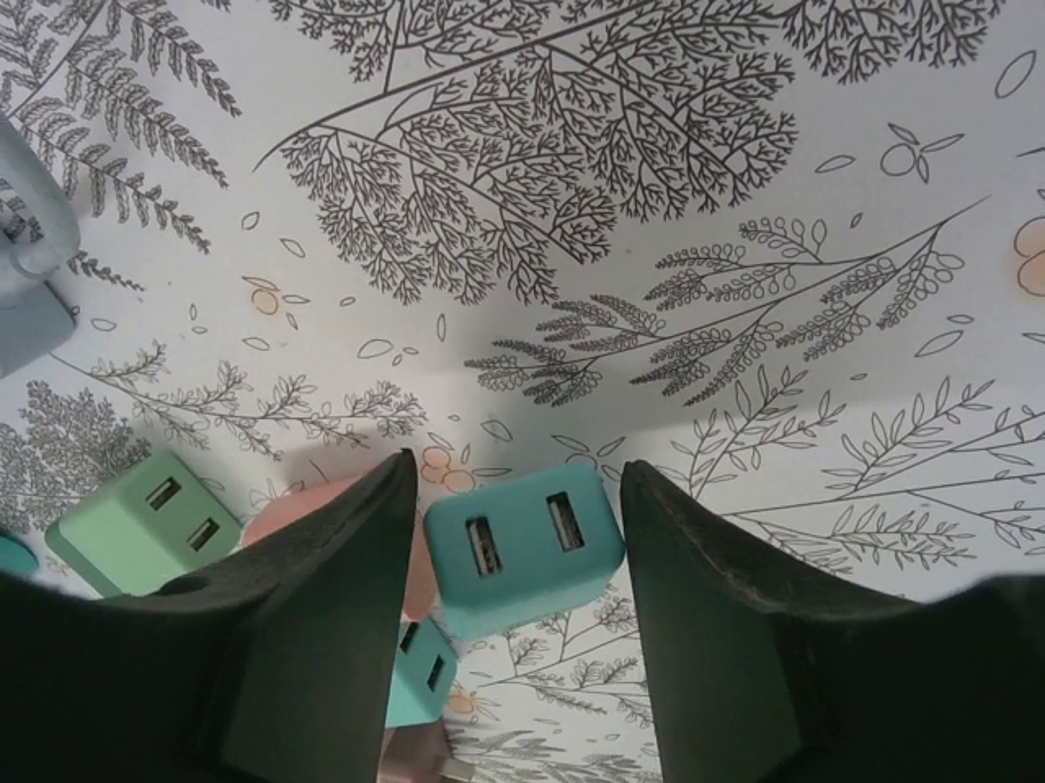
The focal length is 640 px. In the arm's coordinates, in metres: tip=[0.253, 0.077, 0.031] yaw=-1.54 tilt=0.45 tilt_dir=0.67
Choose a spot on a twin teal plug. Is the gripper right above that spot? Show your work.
Twin teal plug: pixel (426, 661)
Going straight down, the gripper lands at: (518, 471)
Error right in the image ≈ -0.034 m
Error up in the image ≈ -0.088 m
Image right, in the arm's axes = (cos(yaw), sin(yaw)) = (cos(-1.54), sin(-1.54)) = (0.031, -1.000)
Image up, in the arm's axes = (-sin(yaw), cos(yaw)) = (1.000, 0.031)
Move = error right × image right + error up × image up = -0.034 × (0.031, -1.000) + (-0.088) × (1.000, 0.031) = (-0.089, 0.031) m
Goal = tip + move = (0.253, 0.077) + (-0.089, 0.031) = (0.164, 0.108) m
Length of the move = √((-0.089)² + 0.031²) = 0.094 m
Lined up (within 0.02 m)? 0.094 ≥ 0.02, so no
